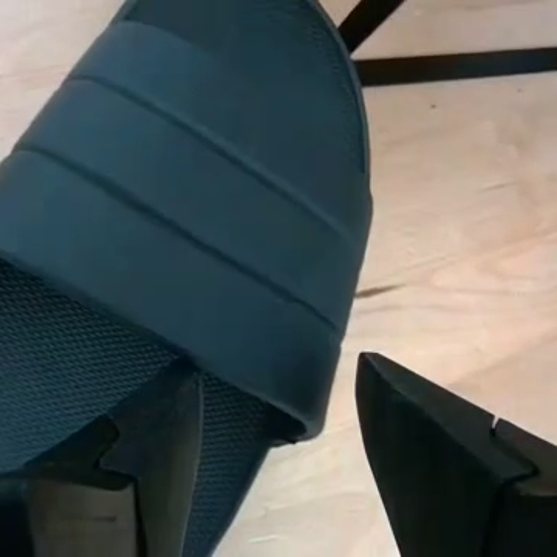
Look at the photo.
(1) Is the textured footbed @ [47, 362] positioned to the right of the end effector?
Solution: no
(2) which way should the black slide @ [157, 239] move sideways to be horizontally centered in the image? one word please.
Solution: right
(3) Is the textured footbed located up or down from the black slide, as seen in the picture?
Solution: down
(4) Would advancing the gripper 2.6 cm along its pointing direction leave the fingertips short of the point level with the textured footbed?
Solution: no
